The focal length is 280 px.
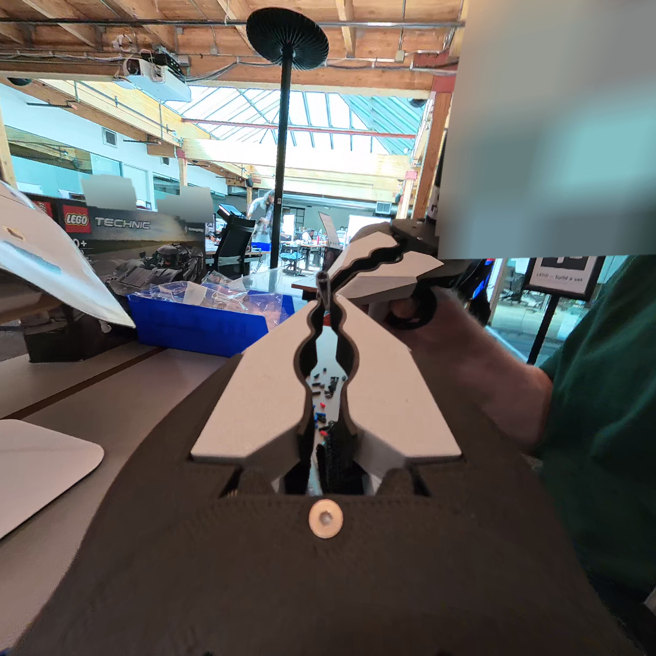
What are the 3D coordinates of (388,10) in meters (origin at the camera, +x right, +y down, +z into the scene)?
(0.672, -3.522, 3.049)

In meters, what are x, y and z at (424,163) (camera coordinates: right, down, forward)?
(1.289, -2.184, 3.662)

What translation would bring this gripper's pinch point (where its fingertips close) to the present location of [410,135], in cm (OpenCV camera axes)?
(145.3, -339.5, 471.5)

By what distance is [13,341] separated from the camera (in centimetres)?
181.6

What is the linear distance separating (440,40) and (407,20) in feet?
1.52

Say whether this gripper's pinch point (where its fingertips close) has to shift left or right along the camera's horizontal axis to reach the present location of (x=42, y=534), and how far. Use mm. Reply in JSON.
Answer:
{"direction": "left", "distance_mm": 229}

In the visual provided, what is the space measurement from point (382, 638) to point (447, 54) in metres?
4.89

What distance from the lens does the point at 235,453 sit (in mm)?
64

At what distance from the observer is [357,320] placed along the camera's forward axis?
0.366ft

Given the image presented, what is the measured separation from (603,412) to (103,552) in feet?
1.10

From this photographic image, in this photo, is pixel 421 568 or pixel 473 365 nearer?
pixel 421 568

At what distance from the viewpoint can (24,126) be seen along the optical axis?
482.5cm

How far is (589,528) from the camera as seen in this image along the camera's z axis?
0.690ft

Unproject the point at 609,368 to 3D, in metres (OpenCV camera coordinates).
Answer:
(0.249, 0.036, 0.244)

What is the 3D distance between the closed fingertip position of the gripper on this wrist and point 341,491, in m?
0.18

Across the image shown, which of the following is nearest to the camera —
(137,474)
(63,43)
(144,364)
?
(137,474)

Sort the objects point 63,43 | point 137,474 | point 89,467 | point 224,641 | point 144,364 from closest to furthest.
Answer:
point 224,641 < point 137,474 < point 89,467 < point 144,364 < point 63,43

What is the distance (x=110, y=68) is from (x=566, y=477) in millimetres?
6450

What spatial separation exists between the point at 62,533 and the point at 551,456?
444mm

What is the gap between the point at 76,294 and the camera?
0.933ft

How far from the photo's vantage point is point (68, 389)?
399 mm

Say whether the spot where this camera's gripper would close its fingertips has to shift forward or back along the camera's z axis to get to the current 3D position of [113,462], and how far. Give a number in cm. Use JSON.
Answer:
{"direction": "forward", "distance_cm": 14.1}

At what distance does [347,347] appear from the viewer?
99mm

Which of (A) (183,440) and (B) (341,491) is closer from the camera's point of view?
(A) (183,440)

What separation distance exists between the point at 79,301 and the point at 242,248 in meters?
2.58

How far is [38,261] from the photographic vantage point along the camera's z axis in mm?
291
